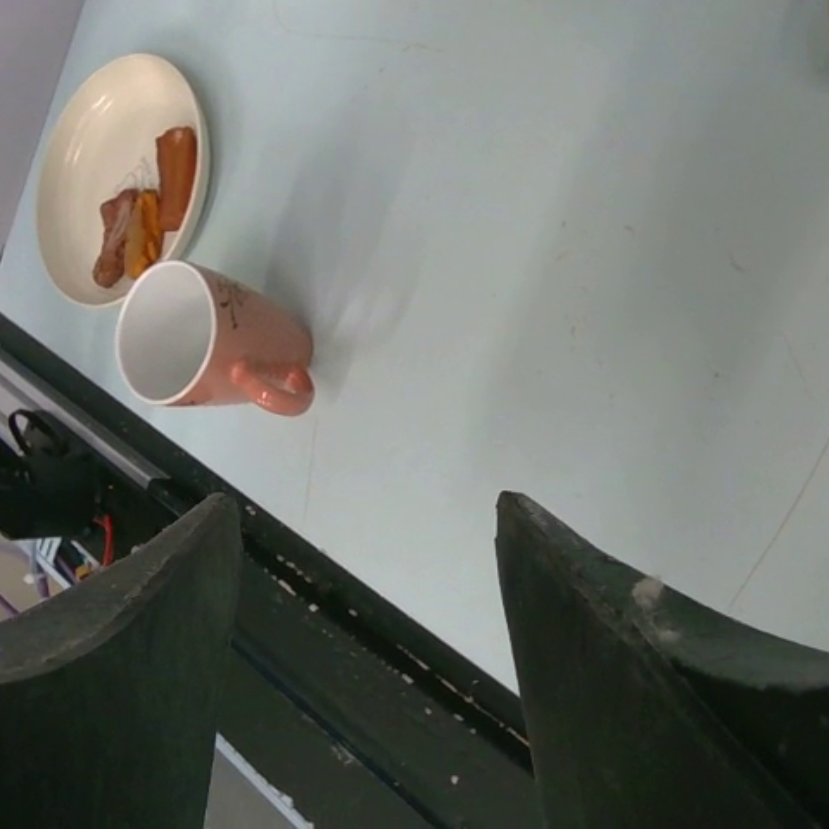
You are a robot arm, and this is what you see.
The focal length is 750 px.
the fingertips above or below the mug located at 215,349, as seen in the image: below
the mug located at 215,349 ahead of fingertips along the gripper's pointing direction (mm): 195
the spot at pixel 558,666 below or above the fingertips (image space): below
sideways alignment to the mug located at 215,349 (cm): left 8
